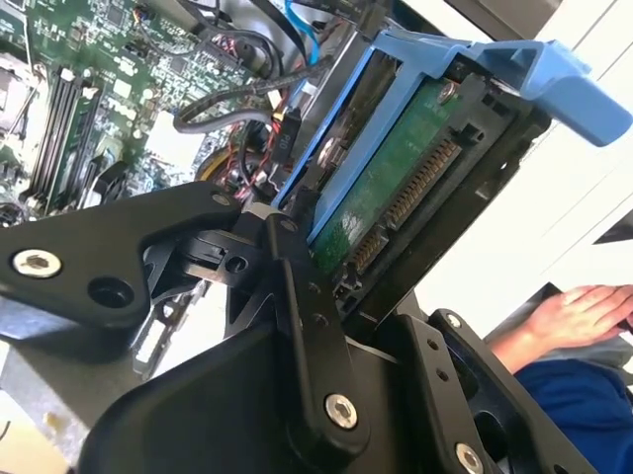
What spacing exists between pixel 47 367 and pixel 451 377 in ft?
0.27

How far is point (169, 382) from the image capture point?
0.207 feet

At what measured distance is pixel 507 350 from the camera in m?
0.68

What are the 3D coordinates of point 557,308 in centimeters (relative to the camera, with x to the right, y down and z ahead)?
(38.8, 11.7, 62.2)

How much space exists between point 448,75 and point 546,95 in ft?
0.10

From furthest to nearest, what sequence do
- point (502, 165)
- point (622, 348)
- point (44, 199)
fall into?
point (622, 348) → point (44, 199) → point (502, 165)

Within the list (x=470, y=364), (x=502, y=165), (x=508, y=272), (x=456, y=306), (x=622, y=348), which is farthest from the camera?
(x=622, y=348)

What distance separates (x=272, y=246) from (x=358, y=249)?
0.02 m

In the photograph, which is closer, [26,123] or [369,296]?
[369,296]

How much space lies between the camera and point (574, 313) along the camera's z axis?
60.9 centimetres

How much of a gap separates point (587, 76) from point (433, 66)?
0.04 metres

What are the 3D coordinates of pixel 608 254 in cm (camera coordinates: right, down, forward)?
(41.2, 2.6, 54.3)

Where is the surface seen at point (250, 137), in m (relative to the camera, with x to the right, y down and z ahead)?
(-0.053, -0.081, 0.326)

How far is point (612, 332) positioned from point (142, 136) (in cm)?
71.6

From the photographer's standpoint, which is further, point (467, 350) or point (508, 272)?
point (508, 272)

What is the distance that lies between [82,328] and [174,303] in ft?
1.25

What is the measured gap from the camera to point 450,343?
11.4cm

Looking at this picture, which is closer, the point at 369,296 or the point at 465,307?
the point at 369,296

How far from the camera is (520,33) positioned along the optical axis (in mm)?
188

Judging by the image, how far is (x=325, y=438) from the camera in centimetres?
6.0

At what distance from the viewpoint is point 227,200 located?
11.2 centimetres

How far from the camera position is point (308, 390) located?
0.216 ft

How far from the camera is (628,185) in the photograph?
0.40m
